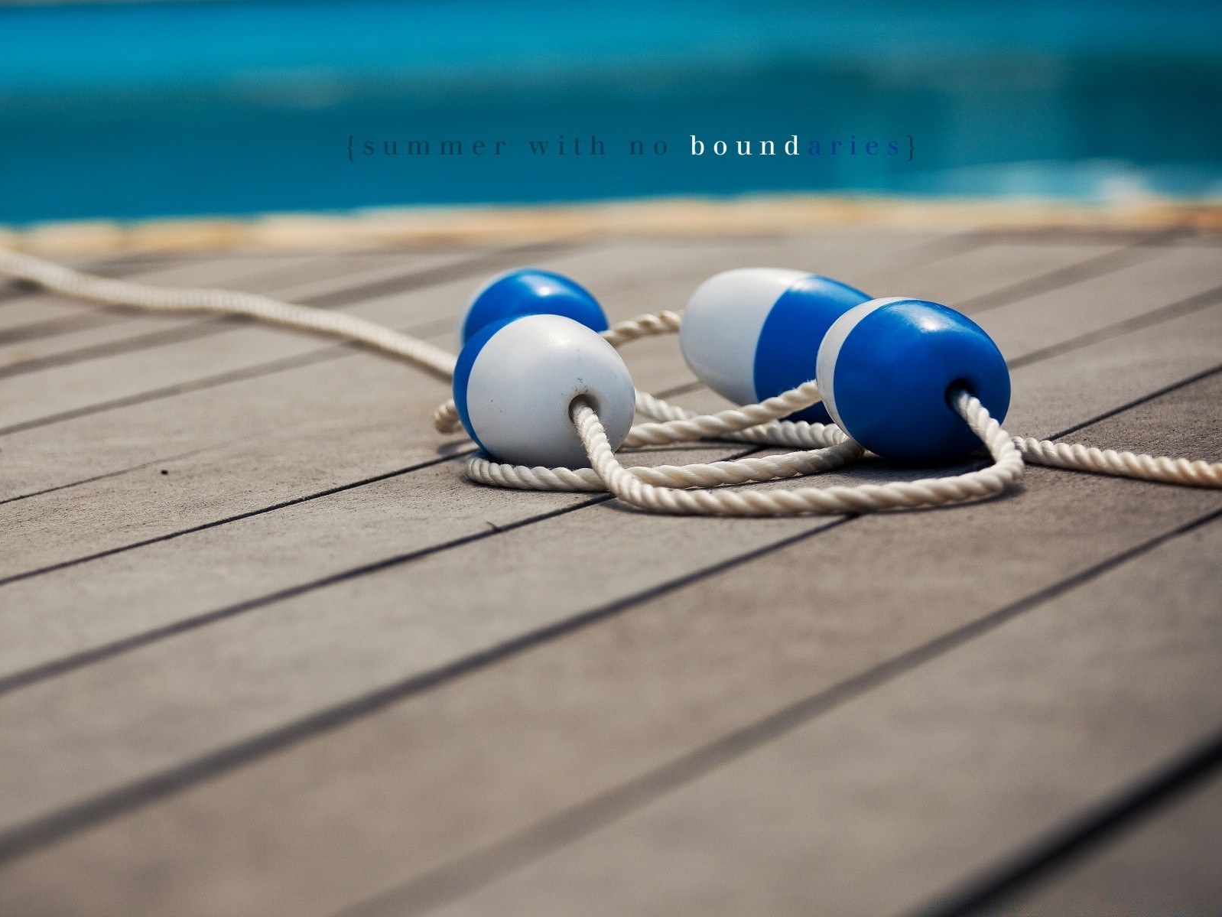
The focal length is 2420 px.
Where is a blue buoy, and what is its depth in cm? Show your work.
Position in the image: (762, 331)
Opposite edges: (684, 358), (866, 294)
Apparent span = √((866 − 684)² + (358 − 294)²) = 193 px
Actual span ≈ 11.0 cm
Depth = focal length × actual span ÷ apparent span = 2420 × 11.0 ÷ 193 = 137.9 cm
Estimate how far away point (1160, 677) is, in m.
1.048
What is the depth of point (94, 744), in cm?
104.7
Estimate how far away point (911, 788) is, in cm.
99.6
